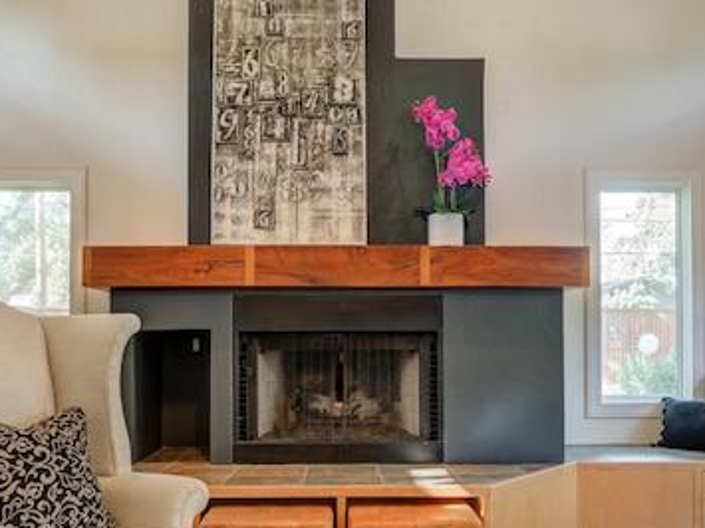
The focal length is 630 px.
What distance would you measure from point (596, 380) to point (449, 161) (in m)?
1.54

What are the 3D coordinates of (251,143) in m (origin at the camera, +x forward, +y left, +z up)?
(3.60, 0.56, 0.66)

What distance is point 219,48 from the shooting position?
367cm

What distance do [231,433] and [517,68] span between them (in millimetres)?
2618

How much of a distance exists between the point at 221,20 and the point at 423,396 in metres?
2.36

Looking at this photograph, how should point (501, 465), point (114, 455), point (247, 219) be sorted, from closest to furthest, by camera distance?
point (114, 455) < point (501, 465) < point (247, 219)

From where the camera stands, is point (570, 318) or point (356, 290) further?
point (570, 318)

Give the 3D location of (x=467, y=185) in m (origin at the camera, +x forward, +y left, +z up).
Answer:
(3.57, -0.64, 0.42)

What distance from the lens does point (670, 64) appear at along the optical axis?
3.84 meters

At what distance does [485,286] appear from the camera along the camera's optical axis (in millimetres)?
3077

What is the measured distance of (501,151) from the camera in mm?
3747

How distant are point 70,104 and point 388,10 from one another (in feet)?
6.22

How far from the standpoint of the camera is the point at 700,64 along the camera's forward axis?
3848mm

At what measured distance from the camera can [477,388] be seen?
3080mm

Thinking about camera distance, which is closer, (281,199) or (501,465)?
(501,465)

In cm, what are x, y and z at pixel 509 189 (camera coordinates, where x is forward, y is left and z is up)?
(373, -91, 42)

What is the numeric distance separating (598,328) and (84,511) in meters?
2.93

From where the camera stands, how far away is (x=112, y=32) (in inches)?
148

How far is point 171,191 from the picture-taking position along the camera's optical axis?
3.68 meters

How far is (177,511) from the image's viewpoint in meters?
1.99

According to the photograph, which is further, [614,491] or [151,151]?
[151,151]

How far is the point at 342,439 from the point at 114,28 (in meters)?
2.67

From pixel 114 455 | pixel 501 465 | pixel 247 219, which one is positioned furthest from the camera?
pixel 247 219
